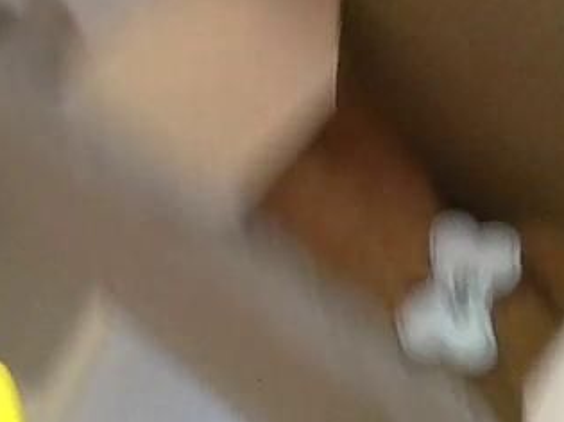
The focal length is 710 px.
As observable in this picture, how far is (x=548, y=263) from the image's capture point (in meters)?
0.268

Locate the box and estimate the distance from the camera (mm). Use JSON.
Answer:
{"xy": [500, 47], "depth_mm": 220}

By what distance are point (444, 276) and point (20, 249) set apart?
24.4 centimetres

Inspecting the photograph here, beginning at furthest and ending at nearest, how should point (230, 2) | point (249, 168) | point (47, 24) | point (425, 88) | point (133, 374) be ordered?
point (133, 374), point (47, 24), point (425, 88), point (230, 2), point (249, 168)

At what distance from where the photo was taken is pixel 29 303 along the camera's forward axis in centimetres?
42.6

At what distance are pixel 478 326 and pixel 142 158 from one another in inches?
5.44

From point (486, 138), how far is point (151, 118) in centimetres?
12.5

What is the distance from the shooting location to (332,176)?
285 mm

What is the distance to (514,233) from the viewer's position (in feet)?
0.928

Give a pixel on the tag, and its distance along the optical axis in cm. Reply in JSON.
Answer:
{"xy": [459, 290], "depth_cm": 26.8}

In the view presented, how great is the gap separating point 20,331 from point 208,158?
260 millimetres

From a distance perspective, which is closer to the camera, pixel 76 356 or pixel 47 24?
pixel 47 24

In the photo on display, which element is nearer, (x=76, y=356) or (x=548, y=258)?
(x=548, y=258)

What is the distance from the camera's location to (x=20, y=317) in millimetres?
422

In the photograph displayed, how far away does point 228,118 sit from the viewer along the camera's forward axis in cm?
21.7

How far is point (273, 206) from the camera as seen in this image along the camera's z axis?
0.279 meters

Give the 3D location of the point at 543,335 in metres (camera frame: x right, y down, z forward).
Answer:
(0.098, 0.047, 0.262)

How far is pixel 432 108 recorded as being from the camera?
0.270 m

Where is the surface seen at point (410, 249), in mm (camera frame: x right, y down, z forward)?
(52, 15, 281)
